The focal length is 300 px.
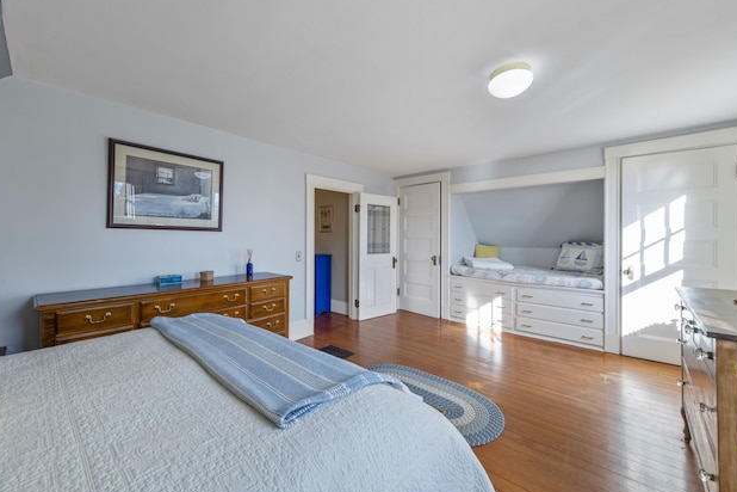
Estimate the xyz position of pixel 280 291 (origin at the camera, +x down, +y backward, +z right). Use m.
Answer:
(0.46, -3.03, -0.87)

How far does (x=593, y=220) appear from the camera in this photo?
13.4 feet

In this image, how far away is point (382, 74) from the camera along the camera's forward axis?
1977 mm

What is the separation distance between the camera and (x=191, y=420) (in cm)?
80

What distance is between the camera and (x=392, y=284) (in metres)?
4.90

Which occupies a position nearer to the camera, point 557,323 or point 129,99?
point 129,99

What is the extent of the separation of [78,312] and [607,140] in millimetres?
4828

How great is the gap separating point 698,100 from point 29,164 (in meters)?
4.89

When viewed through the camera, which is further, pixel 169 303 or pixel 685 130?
pixel 685 130

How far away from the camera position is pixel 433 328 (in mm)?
4071

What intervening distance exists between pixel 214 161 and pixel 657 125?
4.23m

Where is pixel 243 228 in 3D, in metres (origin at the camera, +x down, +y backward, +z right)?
(-0.18, -3.24, -1.33)

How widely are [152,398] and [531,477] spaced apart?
1808 millimetres

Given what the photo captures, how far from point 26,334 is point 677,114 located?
17.3 ft

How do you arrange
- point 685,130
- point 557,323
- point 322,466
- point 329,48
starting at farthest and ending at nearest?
point 557,323
point 685,130
point 329,48
point 322,466

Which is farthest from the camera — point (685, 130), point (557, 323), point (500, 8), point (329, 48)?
point (557, 323)

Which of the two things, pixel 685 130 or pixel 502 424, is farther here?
pixel 685 130

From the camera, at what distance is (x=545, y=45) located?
1.67m

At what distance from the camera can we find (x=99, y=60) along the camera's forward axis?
6.13ft

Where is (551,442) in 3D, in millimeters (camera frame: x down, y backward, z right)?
(1197, -1824, 1118)

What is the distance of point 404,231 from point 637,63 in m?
3.46

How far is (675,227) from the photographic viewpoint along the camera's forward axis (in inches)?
115

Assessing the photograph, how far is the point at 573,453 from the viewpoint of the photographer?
1730mm
